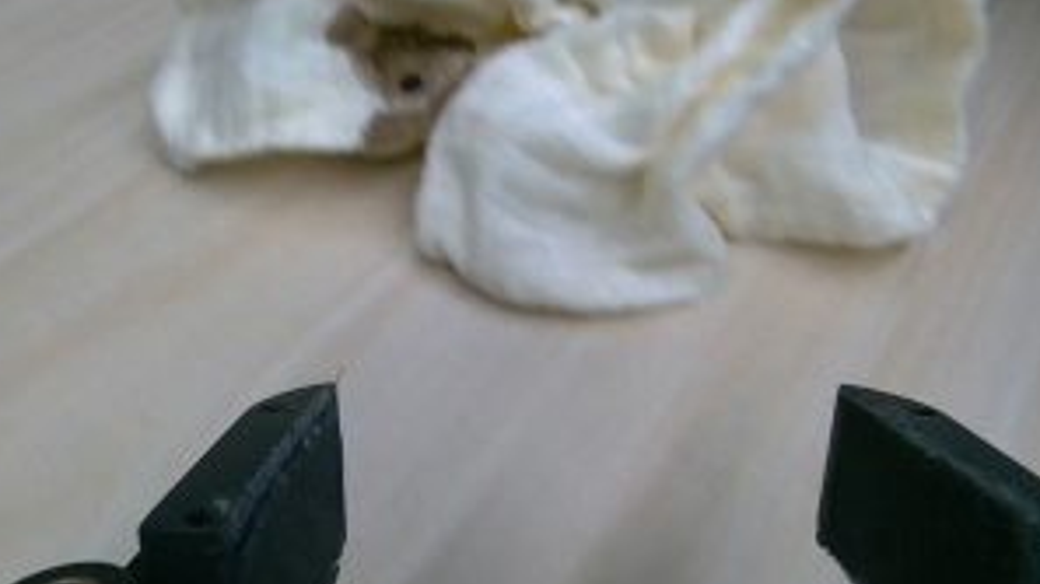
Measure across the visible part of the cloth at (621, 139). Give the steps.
Real size ≈ 18.9 cm
Edge pixels: (162, 139), (964, 139)
Apparent size = 964 − 162 = 802 px
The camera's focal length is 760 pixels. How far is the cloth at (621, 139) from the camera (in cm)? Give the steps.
Depth = focal length × real size / apparent size = 760 × 18.9 / 802 = 17.9 cm
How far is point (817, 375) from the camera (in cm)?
15.2
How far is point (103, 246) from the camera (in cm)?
15.8
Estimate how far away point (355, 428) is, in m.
0.14
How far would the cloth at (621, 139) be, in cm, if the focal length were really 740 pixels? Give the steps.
Depth = focal length × real size / apparent size = 740 × 18.9 / 802 = 17.4 cm
